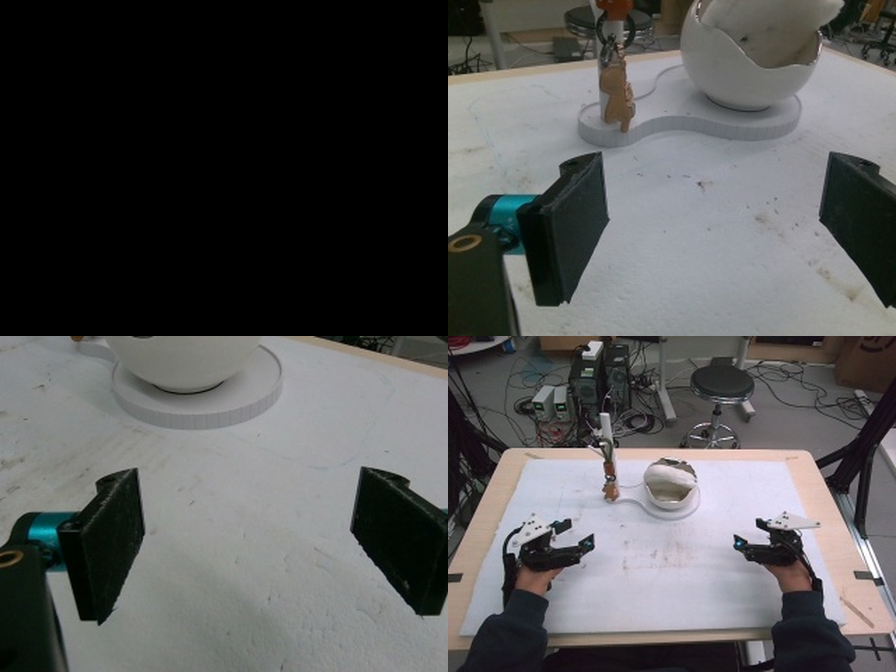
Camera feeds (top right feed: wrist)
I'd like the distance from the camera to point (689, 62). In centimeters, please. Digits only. 28.9
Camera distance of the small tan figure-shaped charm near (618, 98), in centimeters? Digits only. 24.3
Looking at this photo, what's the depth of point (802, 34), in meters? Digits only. 0.289
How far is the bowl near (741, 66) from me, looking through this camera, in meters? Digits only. 0.255
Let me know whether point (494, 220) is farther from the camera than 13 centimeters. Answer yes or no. No.
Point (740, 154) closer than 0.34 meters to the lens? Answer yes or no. Yes.
